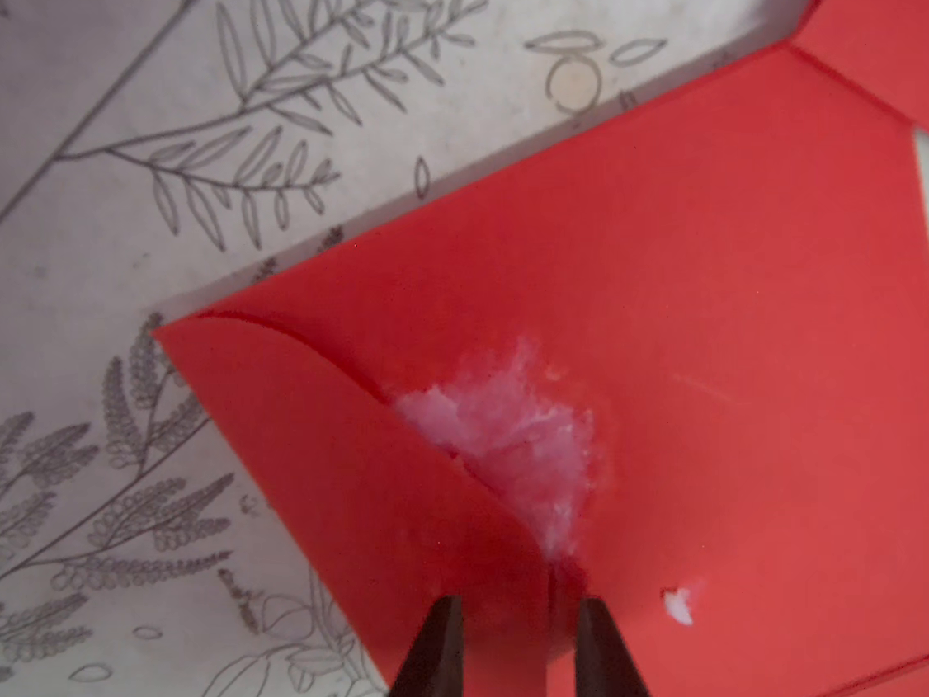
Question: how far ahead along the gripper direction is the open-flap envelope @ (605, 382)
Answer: ~10 millimeters

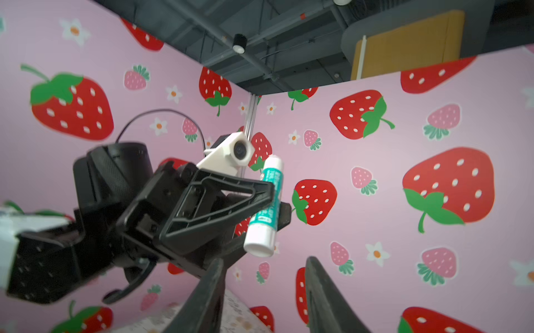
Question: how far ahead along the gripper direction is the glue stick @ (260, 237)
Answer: ~19 millimeters

